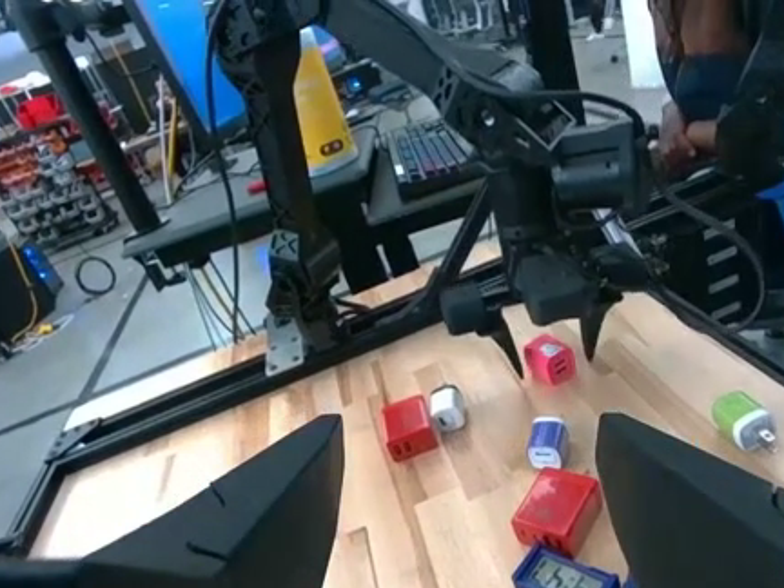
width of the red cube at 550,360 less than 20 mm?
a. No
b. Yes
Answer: a
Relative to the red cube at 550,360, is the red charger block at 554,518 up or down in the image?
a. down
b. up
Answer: a
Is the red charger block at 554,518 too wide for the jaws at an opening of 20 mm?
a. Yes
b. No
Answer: a
